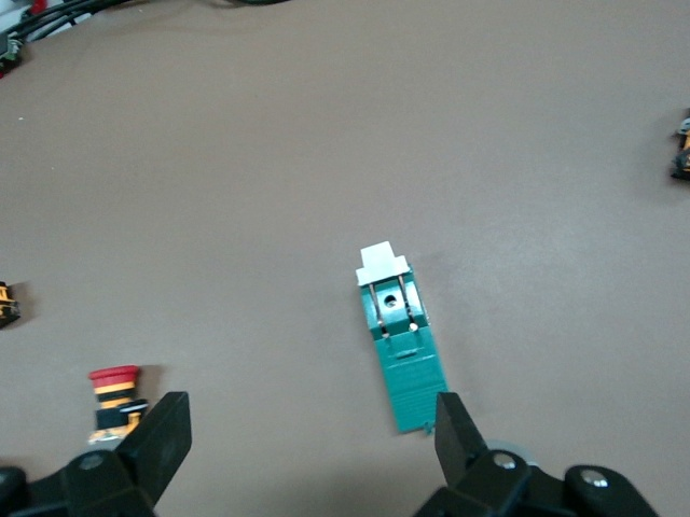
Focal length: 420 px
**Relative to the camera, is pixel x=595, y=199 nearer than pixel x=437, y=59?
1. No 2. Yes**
2. Yes

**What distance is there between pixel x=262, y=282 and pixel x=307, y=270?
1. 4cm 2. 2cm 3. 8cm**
1. 4cm

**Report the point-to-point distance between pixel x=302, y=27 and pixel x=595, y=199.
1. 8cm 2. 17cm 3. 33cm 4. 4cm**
3. 33cm

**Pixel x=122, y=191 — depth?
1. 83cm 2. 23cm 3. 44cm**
3. 44cm

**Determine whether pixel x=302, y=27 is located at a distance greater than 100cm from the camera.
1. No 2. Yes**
1. No

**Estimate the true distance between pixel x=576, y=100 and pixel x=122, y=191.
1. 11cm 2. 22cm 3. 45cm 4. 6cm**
3. 45cm

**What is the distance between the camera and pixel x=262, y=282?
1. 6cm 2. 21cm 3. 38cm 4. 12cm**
3. 38cm

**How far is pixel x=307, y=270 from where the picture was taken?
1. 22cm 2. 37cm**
2. 37cm

